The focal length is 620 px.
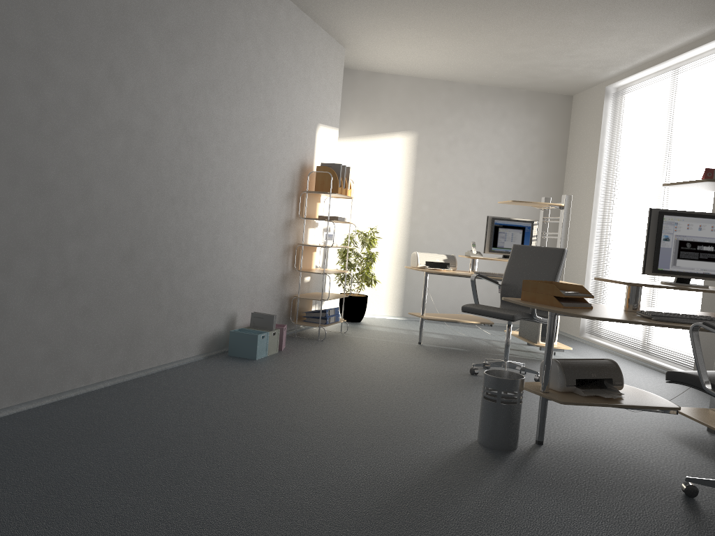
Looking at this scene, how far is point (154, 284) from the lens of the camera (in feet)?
13.2

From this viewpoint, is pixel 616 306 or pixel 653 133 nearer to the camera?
pixel 616 306

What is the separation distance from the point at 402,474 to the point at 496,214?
18.3 feet

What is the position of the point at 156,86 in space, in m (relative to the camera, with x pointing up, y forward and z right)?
(1.13, 3.85, -1.25)

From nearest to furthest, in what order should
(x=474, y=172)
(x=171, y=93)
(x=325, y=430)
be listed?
(x=325, y=430) < (x=171, y=93) < (x=474, y=172)

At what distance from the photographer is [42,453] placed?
2.59 meters

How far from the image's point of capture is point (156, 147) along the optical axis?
390 centimetres

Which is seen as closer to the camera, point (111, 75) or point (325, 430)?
point (325, 430)

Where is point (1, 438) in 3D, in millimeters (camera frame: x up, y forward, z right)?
(-749, 2715, -1563)

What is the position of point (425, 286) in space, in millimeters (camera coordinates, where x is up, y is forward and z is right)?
(-179, 5992, 659)

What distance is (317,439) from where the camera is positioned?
3055 mm

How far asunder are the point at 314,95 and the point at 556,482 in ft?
14.5

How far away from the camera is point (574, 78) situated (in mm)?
7059

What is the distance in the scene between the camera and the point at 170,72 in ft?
13.0

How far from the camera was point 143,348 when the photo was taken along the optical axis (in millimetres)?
3987

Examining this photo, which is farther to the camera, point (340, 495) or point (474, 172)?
point (474, 172)

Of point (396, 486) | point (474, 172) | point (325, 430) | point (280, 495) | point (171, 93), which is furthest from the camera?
point (474, 172)

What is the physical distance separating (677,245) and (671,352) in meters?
2.62

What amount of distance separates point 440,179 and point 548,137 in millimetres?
1502

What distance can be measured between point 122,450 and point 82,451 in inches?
6.4

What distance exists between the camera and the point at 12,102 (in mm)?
2910

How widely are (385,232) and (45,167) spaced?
493 cm

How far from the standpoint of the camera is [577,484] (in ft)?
9.03
